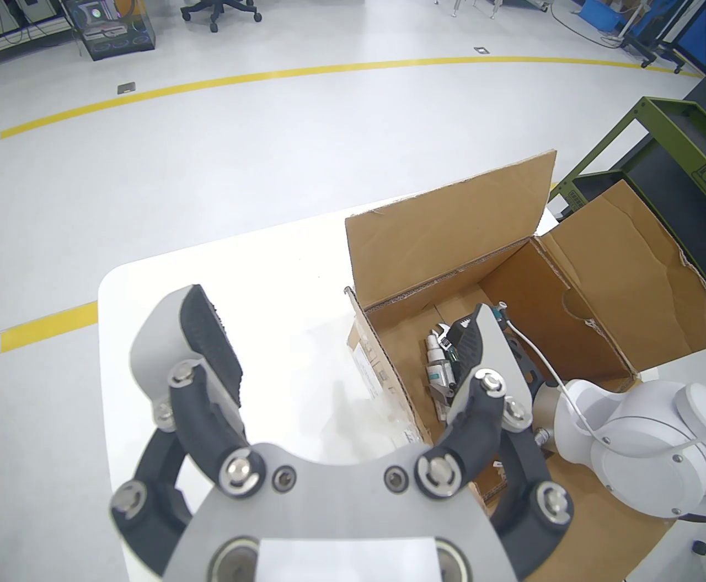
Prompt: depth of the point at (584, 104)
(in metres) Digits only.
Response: 2.12

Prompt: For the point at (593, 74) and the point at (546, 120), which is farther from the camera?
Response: point at (593, 74)

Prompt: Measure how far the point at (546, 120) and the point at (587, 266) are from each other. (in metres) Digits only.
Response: 2.38

